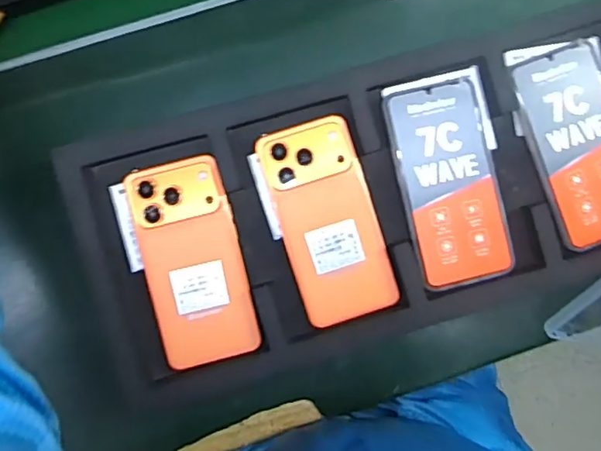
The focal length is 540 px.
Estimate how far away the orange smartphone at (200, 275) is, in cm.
43.8
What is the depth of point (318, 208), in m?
0.44
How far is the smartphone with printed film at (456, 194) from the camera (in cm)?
44.4
